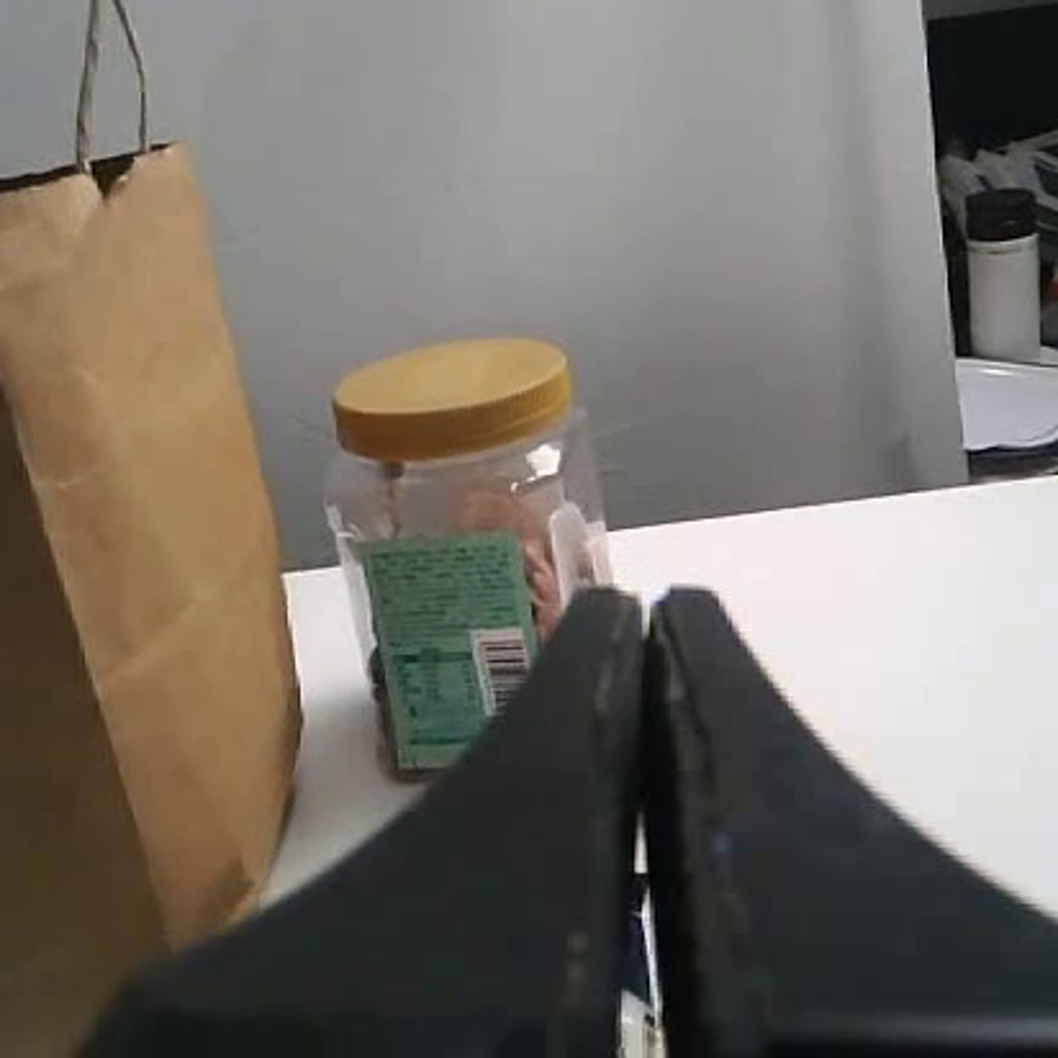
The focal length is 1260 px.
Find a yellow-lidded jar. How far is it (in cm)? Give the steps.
Position in the image: (466, 517)
Opposite edges: (348, 577), (605, 518)
Size in the image = √((605 − 348)² + (577 − 518)²) = 264 px
Physical size ≈ 10.5 cm
Depth = focal length × physical size / size in the image = 1260 × 10.5 / 264 = 50.1 cm
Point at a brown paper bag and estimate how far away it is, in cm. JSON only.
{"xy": [55, 692], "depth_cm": 32.7}
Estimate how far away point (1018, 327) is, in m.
1.290
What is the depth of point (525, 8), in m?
0.843
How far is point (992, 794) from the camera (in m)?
0.458
